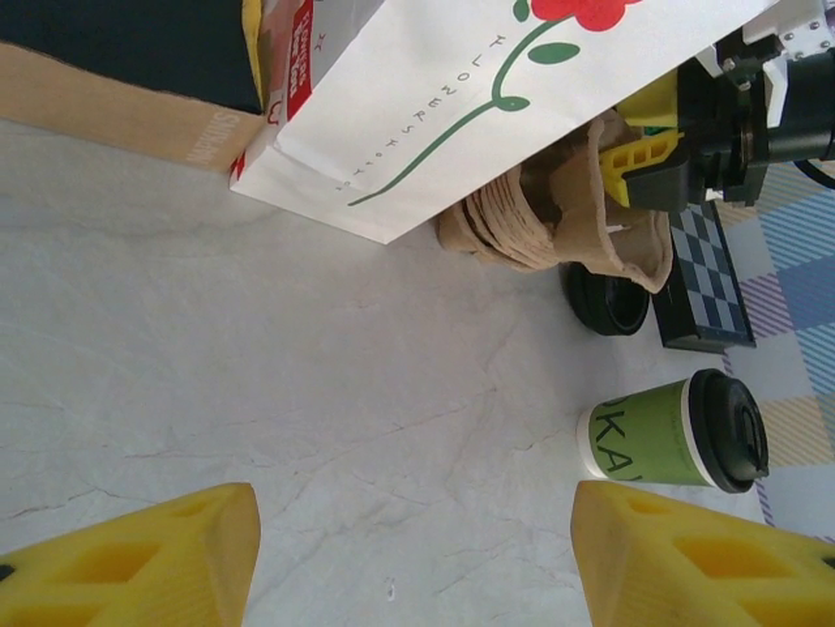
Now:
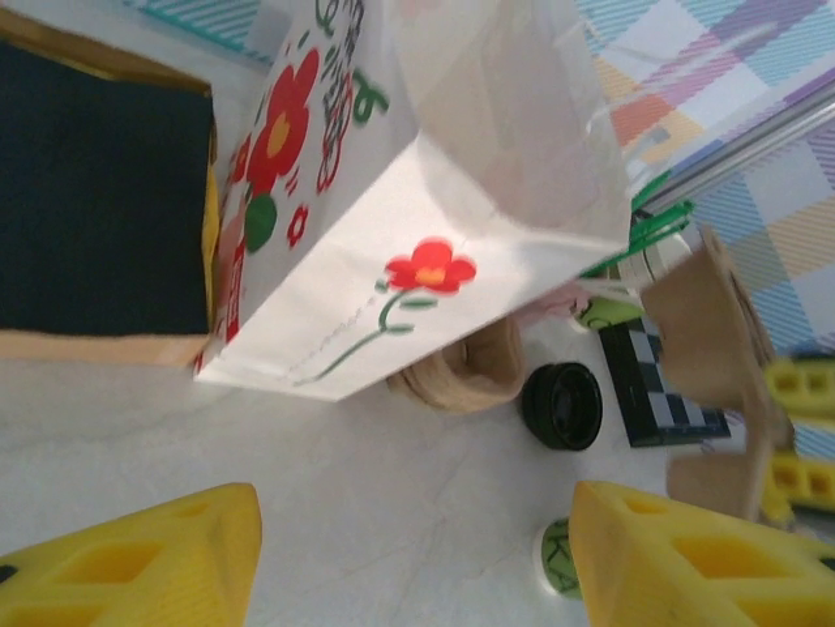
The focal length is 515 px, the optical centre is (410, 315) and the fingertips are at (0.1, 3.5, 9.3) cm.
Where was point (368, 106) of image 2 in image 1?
out of view
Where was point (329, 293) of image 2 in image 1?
[455, 9]
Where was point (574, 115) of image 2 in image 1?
out of view
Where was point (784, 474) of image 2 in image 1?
out of view
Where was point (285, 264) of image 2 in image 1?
out of view
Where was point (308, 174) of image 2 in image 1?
out of view
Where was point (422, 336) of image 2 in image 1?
[533, 121]
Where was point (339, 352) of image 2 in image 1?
[425, 142]
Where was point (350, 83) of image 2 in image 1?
out of view
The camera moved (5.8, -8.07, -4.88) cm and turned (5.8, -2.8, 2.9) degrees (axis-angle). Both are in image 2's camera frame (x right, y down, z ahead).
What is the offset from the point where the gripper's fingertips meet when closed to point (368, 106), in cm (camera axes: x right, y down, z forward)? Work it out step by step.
Match in image 1: out of view, so can't triangulate
Depth ≈ 18.0 cm
Right of the camera = (x - centre x) × depth / focal length = (368 - 410) × 18.0 / 515 = -1.5 cm
Down from the camera = (y - centre y) × depth / focal length = (106 - 315) × 18.0 / 515 = -7.3 cm
From the fingertips = (right, down, depth) - fingertips = (-1.5, -7.3, 18.0) - (0.1, 3.5, 9.3) = (-1.6, -10.8, 8.7) cm
Between the fingers? no
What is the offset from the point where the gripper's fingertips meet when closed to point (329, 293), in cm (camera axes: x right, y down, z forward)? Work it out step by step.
Match in image 1: (455, 9)
Lens distortion: small
Corrected for the turn = (455, 9) rotated by (-5.8, 2.8, -2.9) degrees = (464, 72)
Disparity in y = 72 - 293 = -221 px
Pixels from centre = 72 - 315 = -243 px
Depth = (focal length × move down - pixels from centre × move ahead) / disparity = (515 × (-8.07) - (-243) × (-4.88)) / (-221) = (-4156.05 - 1185.84) / (-221) = -5341.89 / (-221) = 24.2 cm
Right of the camera = (x - centre x) × depth / focal length = (329 - 410) × 24.2 / 515 = -3.8 cm
Down from the camera = (y - centre y) × depth / focal length = (293 - 315) × 24.2 / 515 = -1.0 cm
From the fingertips = (right, down, depth) - fingertips = (-3.8, -1.0, 24.2) - (0.1, 3.5, 9.3) = (-3.9, -4.5, 14.9) cm
Between the fingers? no
